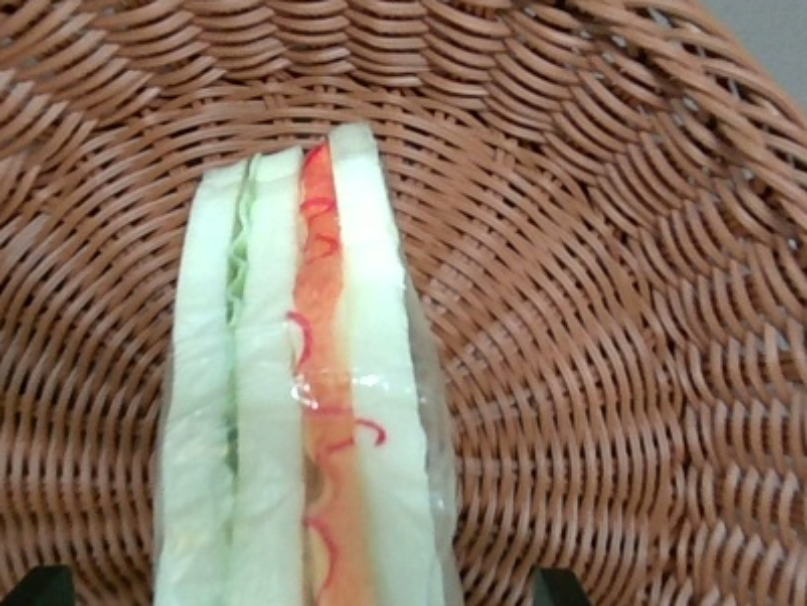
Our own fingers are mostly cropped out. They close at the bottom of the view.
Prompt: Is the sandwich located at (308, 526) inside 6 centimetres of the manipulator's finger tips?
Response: yep

